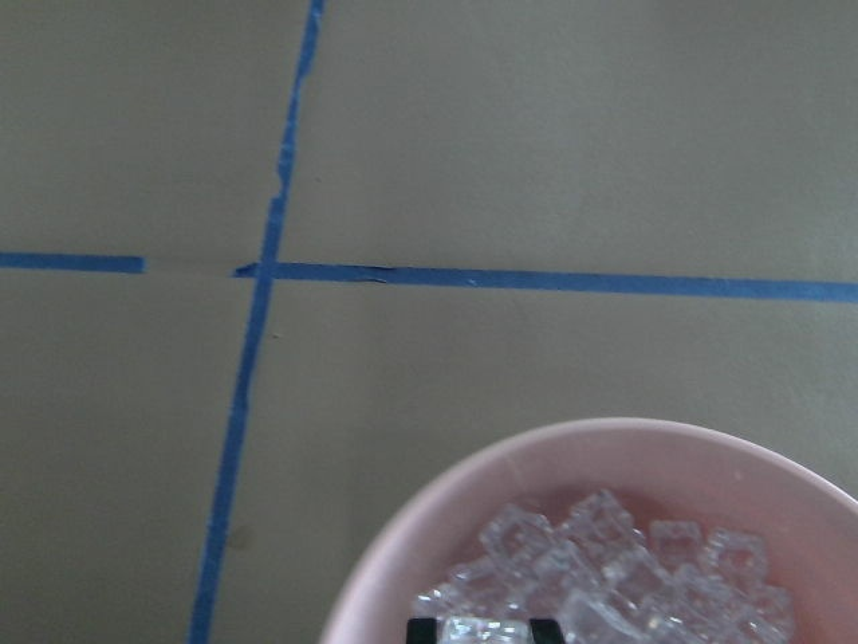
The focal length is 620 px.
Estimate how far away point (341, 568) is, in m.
0.287
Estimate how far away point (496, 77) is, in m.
0.372
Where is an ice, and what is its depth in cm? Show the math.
Location: (675, 540)
Edge pixels: (650, 545), (700, 545)
Span in the image = 700 - 650 = 50 px
Actual span ~ 1.8 cm
Distance from the camera = focal length * actual span / span in the image = 620 * 1.8 / 50 = 22.3 cm
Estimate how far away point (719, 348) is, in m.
0.305
